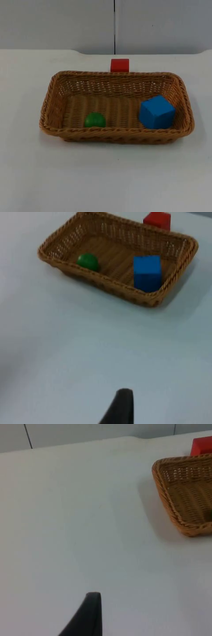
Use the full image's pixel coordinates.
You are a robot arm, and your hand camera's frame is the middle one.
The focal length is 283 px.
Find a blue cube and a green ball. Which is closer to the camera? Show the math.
Blue cube: pixel (147, 273), depth ≈ 50.9 cm
Green ball: pixel (87, 261), depth ≈ 56.3 cm
Depths: 50.9 < 56.3
Answer: blue cube
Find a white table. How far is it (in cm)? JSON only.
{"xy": [208, 352], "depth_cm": 46.5}
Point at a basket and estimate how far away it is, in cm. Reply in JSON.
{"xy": [148, 298], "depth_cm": 47.6}
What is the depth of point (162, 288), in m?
0.484
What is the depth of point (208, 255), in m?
0.635
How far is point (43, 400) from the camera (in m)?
0.425
